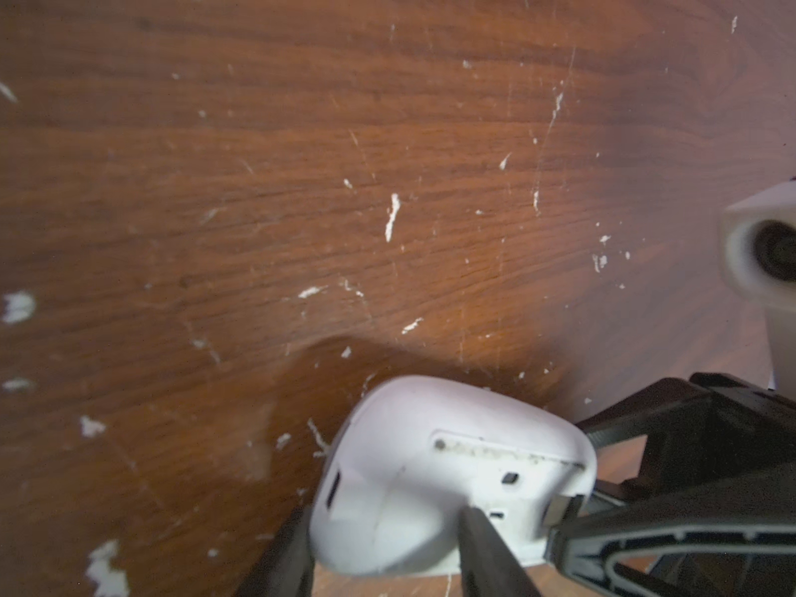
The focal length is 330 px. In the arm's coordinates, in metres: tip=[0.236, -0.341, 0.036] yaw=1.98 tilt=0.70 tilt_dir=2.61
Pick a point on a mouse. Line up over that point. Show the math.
Mouse: pixel (422, 465)
Where the gripper would land: (383, 505)
Gap right in the picture ≈ 0.005 m
Gap up in the picture ≈ 0.014 m
Picture right, in the arm's axes = (cos(yaw), sin(yaw)) = (cos(1.98), sin(1.98)) = (-0.398, 0.917)
Picture up, in the arm's axes = (-sin(yaw), cos(yaw)) = (-0.917, -0.398)
Move = gap right * picture right + gap up * picture up = 0.005 * (-0.398, 0.917) + 0.014 * (-0.917, -0.398) = (-0.015, -0.001) m
Target = tip + move = (0.236, -0.341) + (-0.015, -0.001) = (0.221, -0.342) m
Length of the move = sqrt((-0.015)^2 + (-0.001)^2) = 0.015 m
Lined up already (within 0.02 m)? 0.015 < 0.02, so yes
